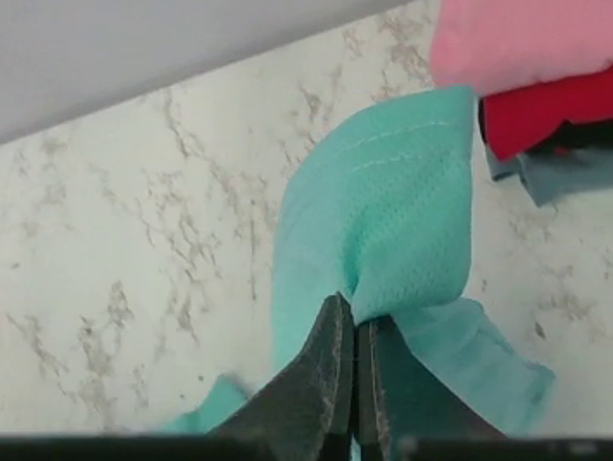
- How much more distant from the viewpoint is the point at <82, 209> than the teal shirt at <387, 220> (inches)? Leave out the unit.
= 24.1
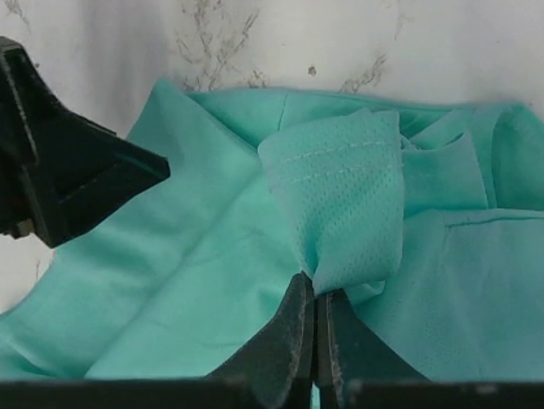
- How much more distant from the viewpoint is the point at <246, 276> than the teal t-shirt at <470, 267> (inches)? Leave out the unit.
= 3.2
